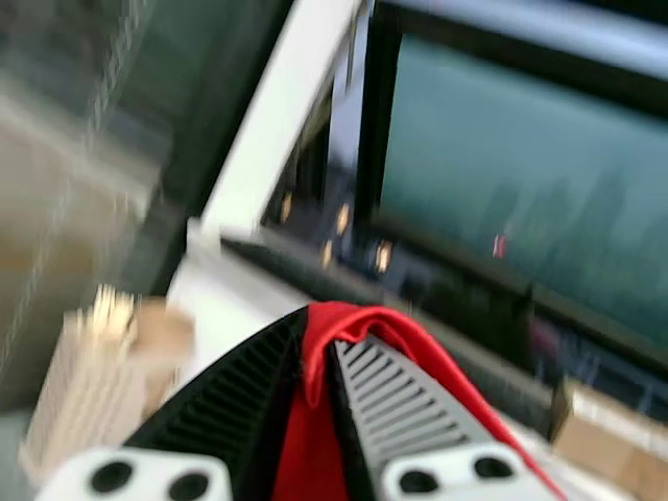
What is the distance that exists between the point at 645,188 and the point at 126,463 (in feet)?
2.893

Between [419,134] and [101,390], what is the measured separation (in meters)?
0.662

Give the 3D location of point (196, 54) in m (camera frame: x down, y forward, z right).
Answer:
(-0.289, 0.724, -0.197)

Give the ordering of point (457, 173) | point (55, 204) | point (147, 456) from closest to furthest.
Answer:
point (147, 456) → point (55, 204) → point (457, 173)

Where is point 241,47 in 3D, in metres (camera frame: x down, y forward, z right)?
(-0.322, 0.775, -0.138)

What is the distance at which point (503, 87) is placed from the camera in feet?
2.567

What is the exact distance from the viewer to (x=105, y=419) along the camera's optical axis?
0.565m

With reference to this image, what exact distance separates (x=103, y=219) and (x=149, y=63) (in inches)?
9.23

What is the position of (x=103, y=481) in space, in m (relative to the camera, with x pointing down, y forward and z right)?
(0.035, 0.070, -0.033)

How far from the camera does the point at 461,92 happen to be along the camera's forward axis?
0.819 metres

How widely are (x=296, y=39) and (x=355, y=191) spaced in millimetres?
287

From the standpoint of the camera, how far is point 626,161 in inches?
29.66

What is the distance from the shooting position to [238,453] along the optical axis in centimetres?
8.2

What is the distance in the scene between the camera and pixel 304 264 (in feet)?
2.438

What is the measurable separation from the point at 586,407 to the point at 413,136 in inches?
21.75

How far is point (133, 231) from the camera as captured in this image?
2.442 feet

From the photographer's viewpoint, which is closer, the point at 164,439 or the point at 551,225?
the point at 164,439

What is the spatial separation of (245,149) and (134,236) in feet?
0.761

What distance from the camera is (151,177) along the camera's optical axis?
736mm

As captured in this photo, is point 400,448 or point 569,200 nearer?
point 400,448

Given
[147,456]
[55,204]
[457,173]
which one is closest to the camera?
[147,456]

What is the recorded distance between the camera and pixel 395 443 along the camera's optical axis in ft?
0.271

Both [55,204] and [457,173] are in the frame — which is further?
[457,173]
